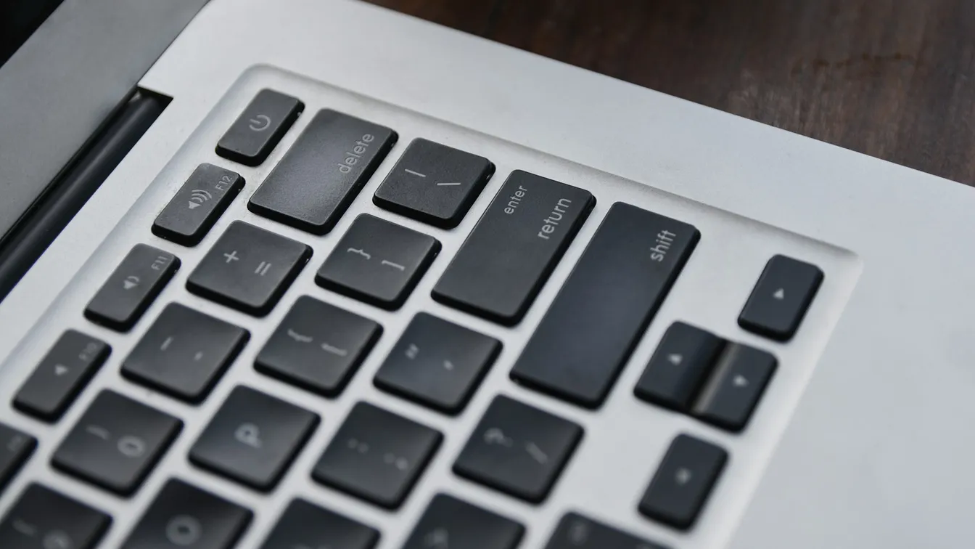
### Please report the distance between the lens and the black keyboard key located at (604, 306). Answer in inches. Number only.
10.0

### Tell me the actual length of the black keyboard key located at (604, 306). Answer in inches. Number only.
1.3

